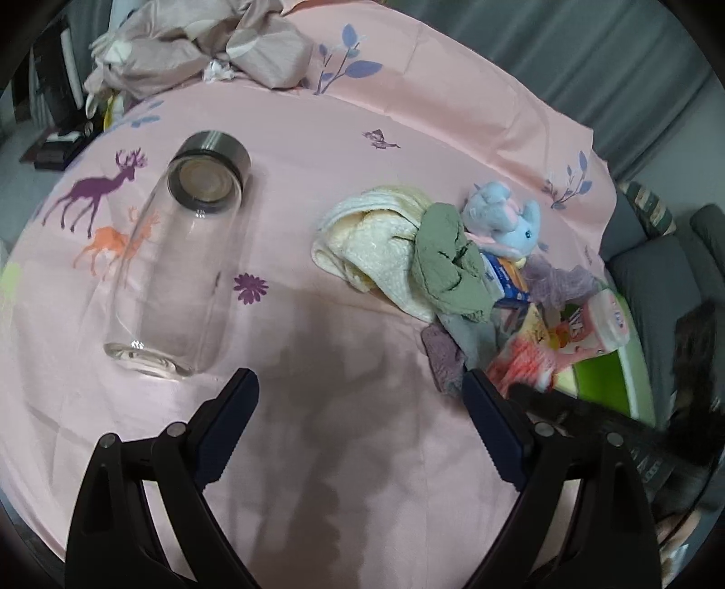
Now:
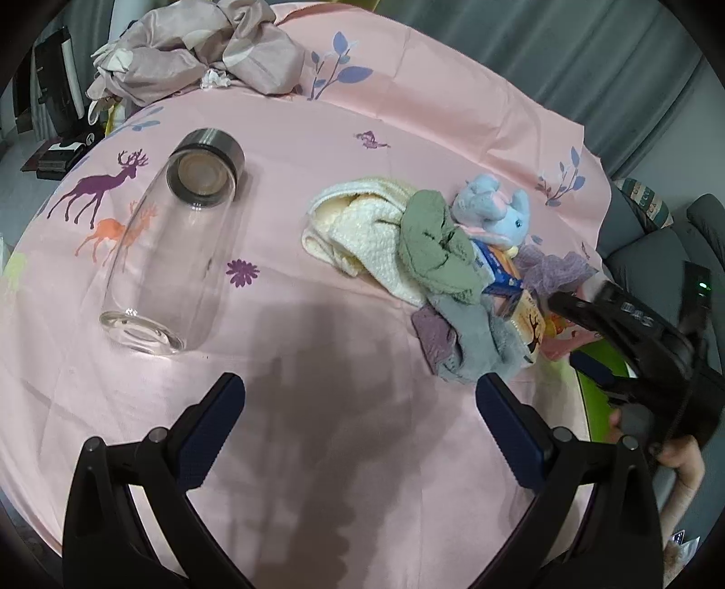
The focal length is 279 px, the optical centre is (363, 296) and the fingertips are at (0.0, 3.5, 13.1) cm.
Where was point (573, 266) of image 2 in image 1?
[581, 282]
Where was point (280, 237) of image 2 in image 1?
[289, 249]
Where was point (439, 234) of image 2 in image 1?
[453, 251]
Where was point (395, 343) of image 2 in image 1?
[405, 360]
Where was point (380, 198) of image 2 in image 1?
[395, 214]
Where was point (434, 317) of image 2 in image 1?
[443, 335]
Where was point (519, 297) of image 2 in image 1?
[526, 311]
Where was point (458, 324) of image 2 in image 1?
[466, 344]
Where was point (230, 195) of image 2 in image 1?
[236, 202]
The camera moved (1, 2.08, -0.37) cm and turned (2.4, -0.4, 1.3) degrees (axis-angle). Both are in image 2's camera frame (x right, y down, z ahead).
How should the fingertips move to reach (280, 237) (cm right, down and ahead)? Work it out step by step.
Match in image 1: (289, 249)
Lens distortion: small
Without the rotation = (289, 249) rotated by (-2.4, 0.4, -1.3) degrees = (291, 263)
Parallax in y = 263 - 237 = 26 px
Pixels from centre = 263 - 296 = -33 px
Depth = (focal length × move down - pixels from centre × move ahead) / parallax = (279 × 2.08 - (-33) × (-0.37)) / 26 = (580.32 - 12.21) / 26 = 568.11 / 26 = 21.9 cm
Right of the camera ≈ -6.8 cm
Down from the camera ≈ -4.9 cm
Offset = (right, down, depth) - fingertips = (-6.8, -4.9, 21.9) - (0.0, 3.5, 13.1) = (-6.8, -8.4, 8.8) cm
Between the fingers? no
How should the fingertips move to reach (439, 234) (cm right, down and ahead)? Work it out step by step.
Match in image 1: (453, 251)
Lens distortion: small
Without the rotation = (453, 251) rotated by (-2.4, 0.4, -1.3) degrees = (454, 261)
Parallax in y = 261 - 234 = 27 px
Pixels from centre = 261 - 296 = -35 px
Depth = (focal length × move down - pixels from centre × move ahead) / parallax = (279 × 2.08 - (-35) × (-0.37)) / 27 = (580.32 - 12.95) / 27 = 567.37 / 27 = 21.0 cm
Right of the camera ≈ 6.0 cm
Down from the camera ≈ -4.9 cm
Offset = (right, down, depth) - fingertips = (6.0, -4.9, 21.0) - (0.0, 3.5, 13.1) = (6.0, -8.4, 7.9) cm
Between the fingers? no
